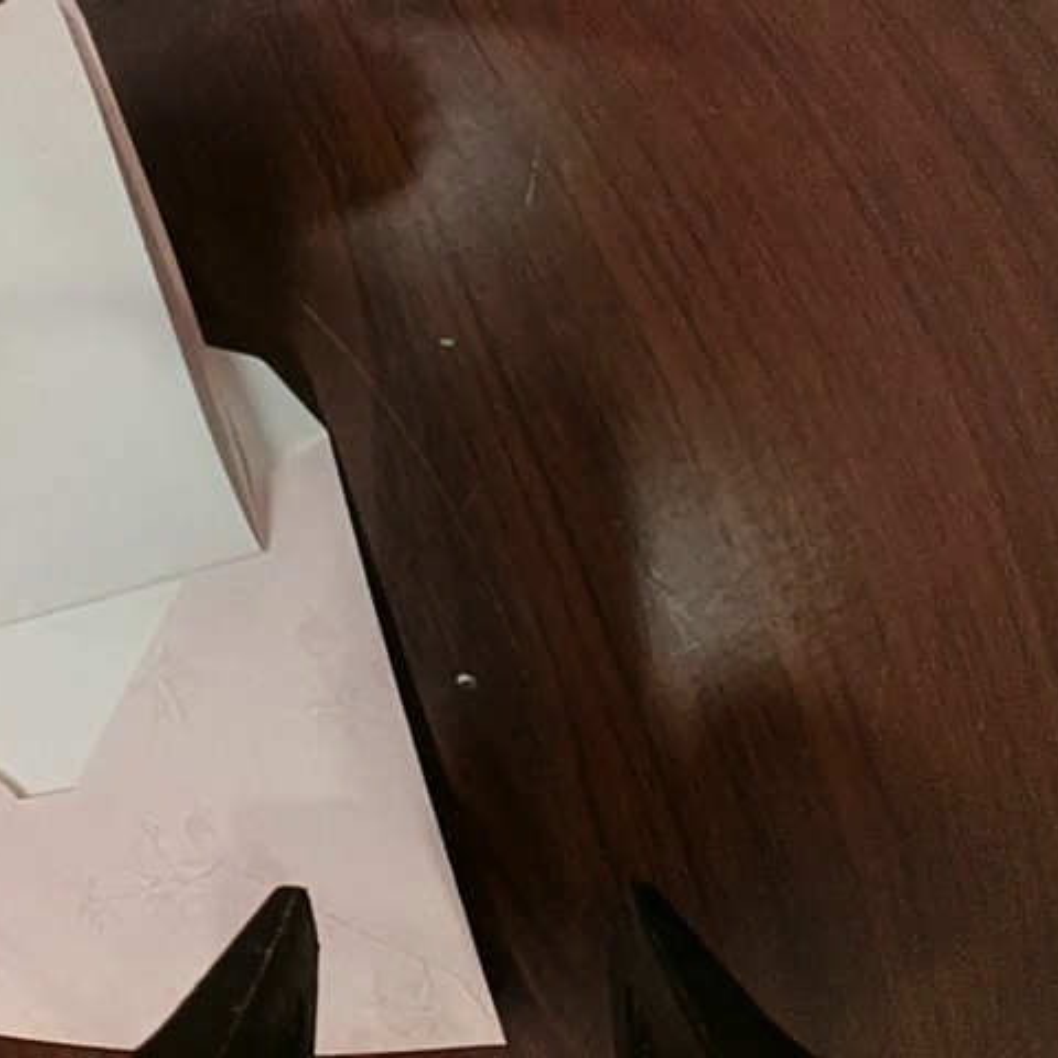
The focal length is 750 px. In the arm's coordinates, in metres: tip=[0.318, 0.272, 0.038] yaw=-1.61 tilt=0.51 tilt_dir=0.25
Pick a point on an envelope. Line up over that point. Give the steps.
Envelope: at (51, 519)
Going straight down, the gripper lands at: (489, 856)
Gap right in the image ≈ -0.079 m
Gap up in the image ≈ 0.059 m
Image right, in the arm's axes = (cos(yaw), sin(yaw)) = (cos(-1.61), sin(-1.61)) = (-0.039, -0.999)
Image up, in the arm's axes = (-sin(yaw), cos(yaw)) = (0.999, -0.039)
Move = gap right * image right + gap up * image up = -0.079 * (-0.039, -0.999) + 0.059 * (0.999, -0.039) = (0.062, 0.077) m
Target = tip + move = (0.318, 0.272) + (0.062, 0.077) = (0.380, 0.349) m
Length of the move = sqrt(0.062^2 + 0.077^2) = 0.099 m
Lined up already (within 0.02 m)? 0.099 >= 0.02, so no
